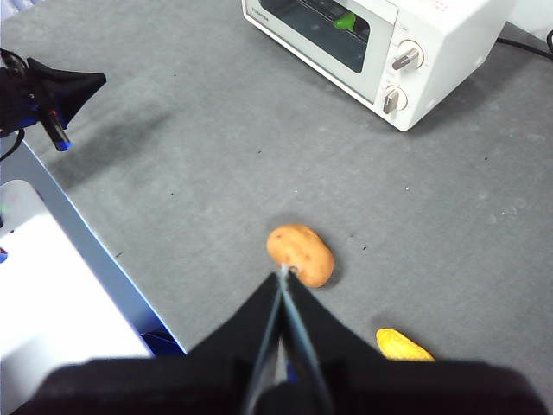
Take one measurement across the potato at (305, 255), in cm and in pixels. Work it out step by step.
True size ≈ 9.0 cm
Edge pixels: (273, 230), (331, 275)
Size in the image = √((331 − 273)² + (275 − 230)²) = 73 px
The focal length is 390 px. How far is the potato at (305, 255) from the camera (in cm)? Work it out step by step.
Depth = focal length × true size ÷ size in the image = 390 × 9.0 ÷ 73 = 48.1 cm
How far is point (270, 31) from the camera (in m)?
0.669
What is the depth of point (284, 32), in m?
0.643
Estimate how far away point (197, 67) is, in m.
0.672
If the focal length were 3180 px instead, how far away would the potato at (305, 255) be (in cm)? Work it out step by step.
Depth = focal length × true size ÷ size in the image = 3180 × 9.0 ÷ 73 = 392.1 cm
